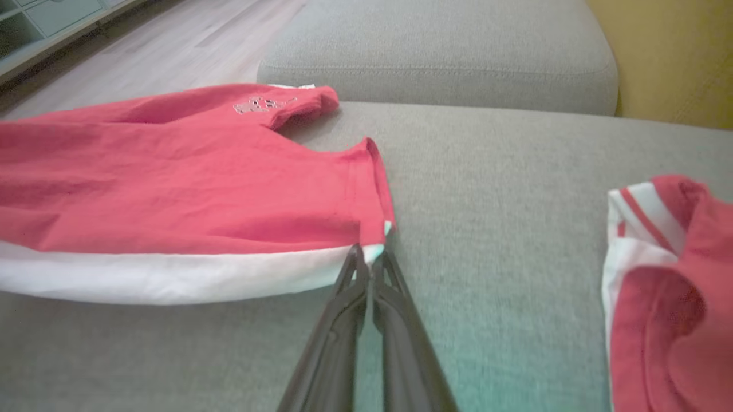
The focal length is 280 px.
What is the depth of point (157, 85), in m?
1.235
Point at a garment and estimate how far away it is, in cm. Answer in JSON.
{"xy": [172, 208], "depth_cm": 16.1}
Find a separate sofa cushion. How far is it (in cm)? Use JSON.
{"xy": [489, 53], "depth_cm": 37.0}
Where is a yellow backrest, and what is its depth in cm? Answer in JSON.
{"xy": [668, 35], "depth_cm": 30.4}
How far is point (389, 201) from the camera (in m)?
0.165
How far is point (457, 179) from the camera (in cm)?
19.1
